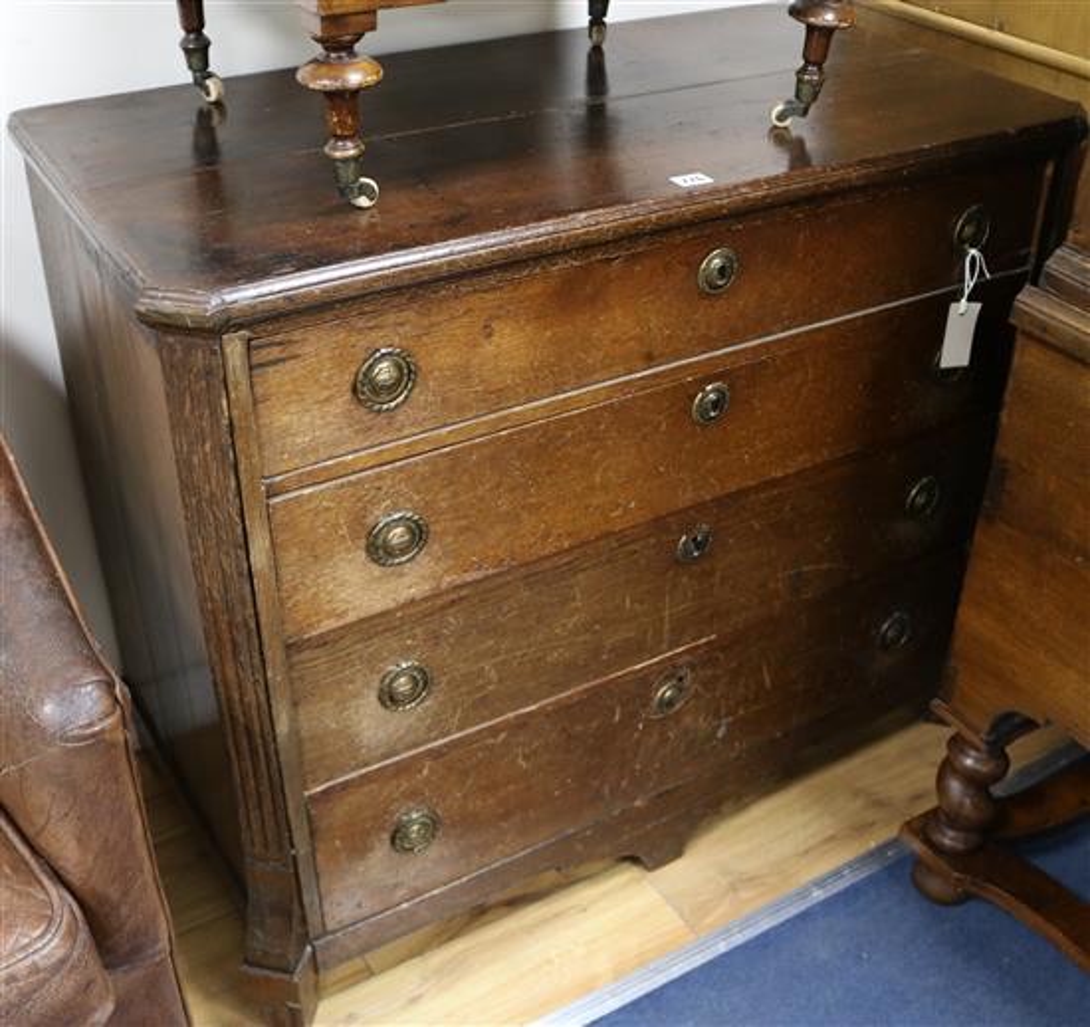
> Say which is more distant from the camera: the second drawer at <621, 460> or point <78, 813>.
second drawer at <621, 460>
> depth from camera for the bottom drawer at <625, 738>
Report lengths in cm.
230.7
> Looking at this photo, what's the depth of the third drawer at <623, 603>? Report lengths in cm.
220.1
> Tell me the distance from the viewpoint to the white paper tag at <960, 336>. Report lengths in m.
2.225
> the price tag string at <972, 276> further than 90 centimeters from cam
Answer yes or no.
yes
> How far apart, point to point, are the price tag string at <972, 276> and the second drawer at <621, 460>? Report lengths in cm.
44.5
